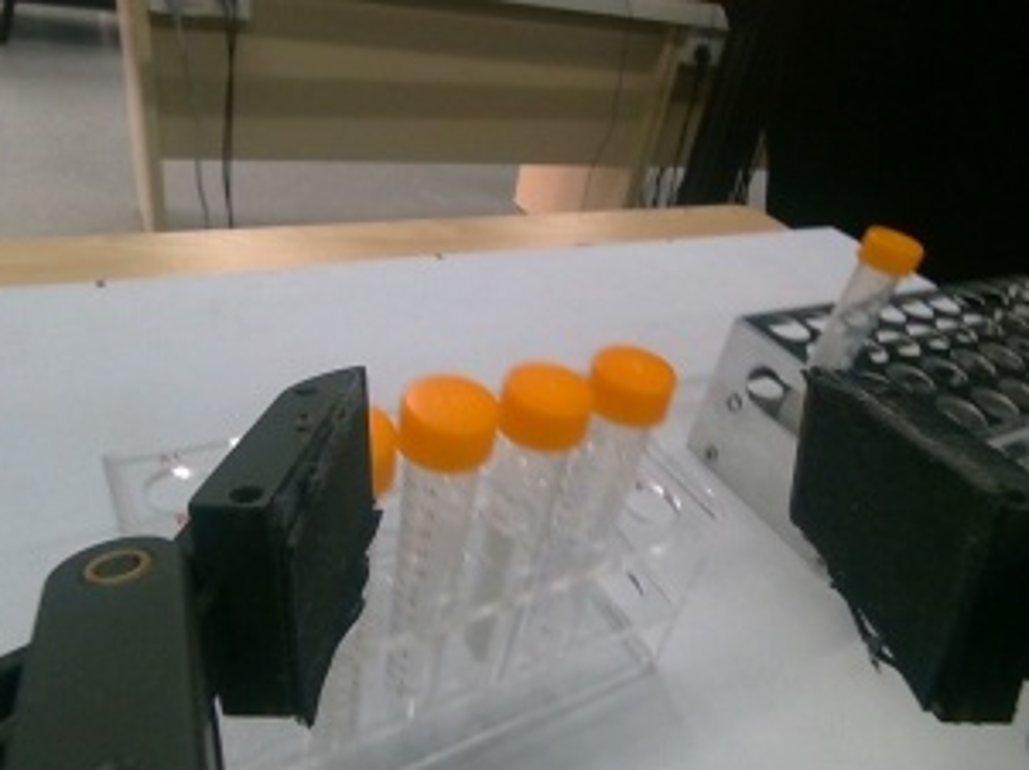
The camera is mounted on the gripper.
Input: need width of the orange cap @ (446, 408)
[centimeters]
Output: 1.8 cm.
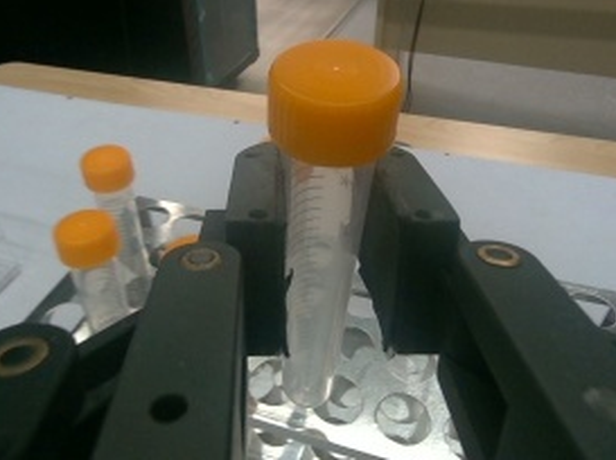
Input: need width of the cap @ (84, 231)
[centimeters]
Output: 2.0 cm.
